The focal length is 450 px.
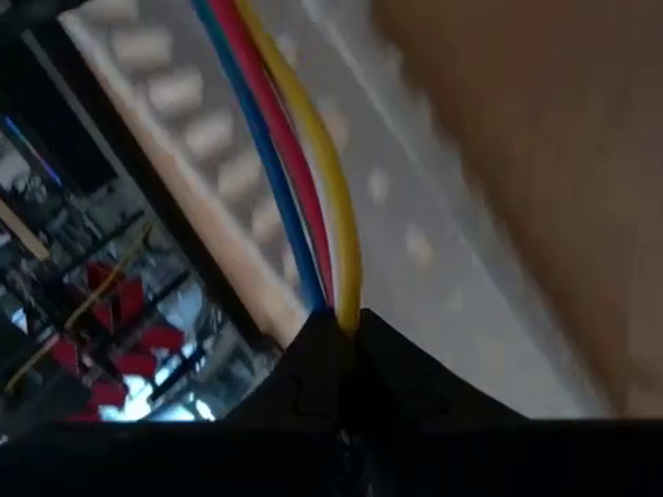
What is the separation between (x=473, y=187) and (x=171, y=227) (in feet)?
0.916

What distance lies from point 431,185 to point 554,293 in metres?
0.049

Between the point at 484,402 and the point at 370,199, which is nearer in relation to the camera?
the point at 484,402

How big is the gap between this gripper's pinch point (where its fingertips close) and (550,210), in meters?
0.062

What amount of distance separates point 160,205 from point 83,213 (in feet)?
8.276

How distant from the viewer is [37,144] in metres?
1.624

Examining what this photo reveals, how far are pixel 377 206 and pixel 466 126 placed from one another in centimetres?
5.1

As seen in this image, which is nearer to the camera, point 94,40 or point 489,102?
point 489,102

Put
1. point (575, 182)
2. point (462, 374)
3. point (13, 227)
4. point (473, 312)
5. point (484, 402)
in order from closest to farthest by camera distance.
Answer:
point (484, 402) → point (575, 182) → point (473, 312) → point (462, 374) → point (13, 227)

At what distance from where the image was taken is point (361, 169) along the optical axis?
0.161 metres

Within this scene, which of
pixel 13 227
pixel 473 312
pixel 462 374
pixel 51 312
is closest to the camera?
pixel 473 312

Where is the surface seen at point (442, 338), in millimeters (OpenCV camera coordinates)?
(47, 39, 193)

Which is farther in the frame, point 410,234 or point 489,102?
point 410,234

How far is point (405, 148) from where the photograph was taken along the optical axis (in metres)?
0.142

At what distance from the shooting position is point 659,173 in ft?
0.320

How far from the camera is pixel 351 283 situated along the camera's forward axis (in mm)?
98

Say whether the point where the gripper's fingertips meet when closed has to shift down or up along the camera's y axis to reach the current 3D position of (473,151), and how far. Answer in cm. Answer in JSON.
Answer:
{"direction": "up", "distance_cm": 4.7}

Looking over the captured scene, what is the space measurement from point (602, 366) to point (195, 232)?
30.2cm

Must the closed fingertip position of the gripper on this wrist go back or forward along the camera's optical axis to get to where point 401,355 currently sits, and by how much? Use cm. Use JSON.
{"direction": "back", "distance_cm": 3.0}

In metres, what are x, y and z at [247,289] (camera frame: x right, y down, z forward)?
(-0.069, 0.034, 0.368)

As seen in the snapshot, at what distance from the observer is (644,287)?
116 mm

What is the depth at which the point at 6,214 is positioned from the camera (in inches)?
83.13

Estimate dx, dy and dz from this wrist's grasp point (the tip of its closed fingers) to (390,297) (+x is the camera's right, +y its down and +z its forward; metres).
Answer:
(0.021, 0.002, 0.090)

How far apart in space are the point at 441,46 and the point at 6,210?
8.447ft

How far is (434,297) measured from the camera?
0.587 ft

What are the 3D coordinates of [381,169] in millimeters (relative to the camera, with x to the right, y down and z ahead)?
(17, -27, 154)

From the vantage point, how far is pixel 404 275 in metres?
0.183
